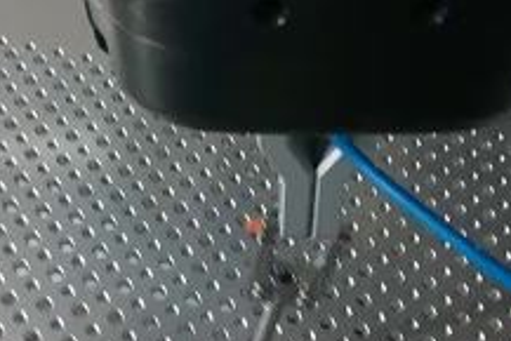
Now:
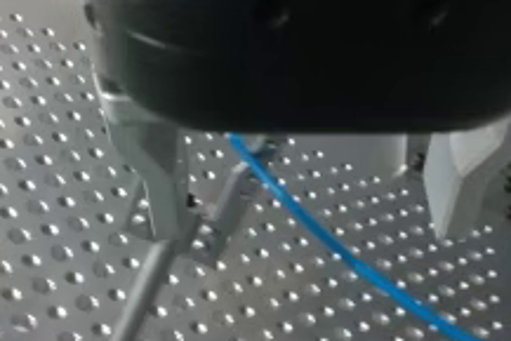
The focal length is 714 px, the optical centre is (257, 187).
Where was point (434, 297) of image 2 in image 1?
[508, 229]
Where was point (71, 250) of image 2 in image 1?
[206, 263]
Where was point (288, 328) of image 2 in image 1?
[384, 288]
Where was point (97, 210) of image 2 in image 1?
[217, 223]
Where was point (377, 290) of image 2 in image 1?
[456, 235]
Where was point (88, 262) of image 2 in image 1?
[220, 269]
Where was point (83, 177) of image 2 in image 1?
[200, 195]
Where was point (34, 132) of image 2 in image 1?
[154, 166]
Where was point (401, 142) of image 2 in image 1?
hidden
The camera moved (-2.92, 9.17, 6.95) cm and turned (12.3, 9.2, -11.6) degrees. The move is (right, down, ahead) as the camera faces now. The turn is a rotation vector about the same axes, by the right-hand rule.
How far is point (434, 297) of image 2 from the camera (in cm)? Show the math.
In image 1: (508, 229)
Lens distortion: small
Without the rotation = (508, 229) rotated by (-12.3, -9.2, 11.6) degrees = (364, 421)
Shift in y = 421 - 297 = 124 px
Pixels from centre = 421 - 187 = 234 px
Depth = (focal length * move down - pixels from centre * move ahead) / shift = (714 * 9.17 - 234 * 6.95) / 124 = (6547.38 - 1626.3) / 124 = 4921.08 / 124 = 39.7 cm
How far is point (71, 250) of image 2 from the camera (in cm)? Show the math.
In image 1: (206, 263)
Lens distortion: small
Without the rotation = (206, 263) rotated by (-12.3, -9.2, 11.6) degrees = (52, 403)
Shift in y = 403 - 250 = 153 px
Pixels from centre = 403 - 187 = 216 px
Depth = (focal length * move down - pixels from centre * move ahead) / shift = (714 * 9.17 - 216 * 6.95) / 153 = (6547.38 - 1501.2) / 153 = 5046.18 / 153 = 33.0 cm
